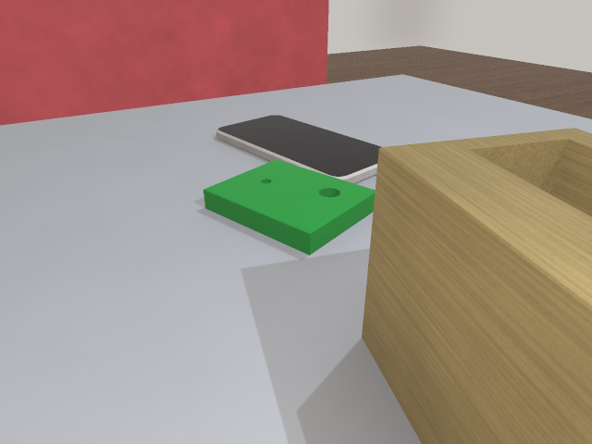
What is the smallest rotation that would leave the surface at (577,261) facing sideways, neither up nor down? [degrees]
90 degrees

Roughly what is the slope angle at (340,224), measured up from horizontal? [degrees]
90 degrees

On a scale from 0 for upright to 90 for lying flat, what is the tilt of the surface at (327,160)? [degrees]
90 degrees

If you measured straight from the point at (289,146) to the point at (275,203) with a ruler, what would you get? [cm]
11 cm

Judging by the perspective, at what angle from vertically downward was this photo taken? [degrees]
61 degrees

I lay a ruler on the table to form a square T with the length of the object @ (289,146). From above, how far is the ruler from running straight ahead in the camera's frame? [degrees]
48 degrees

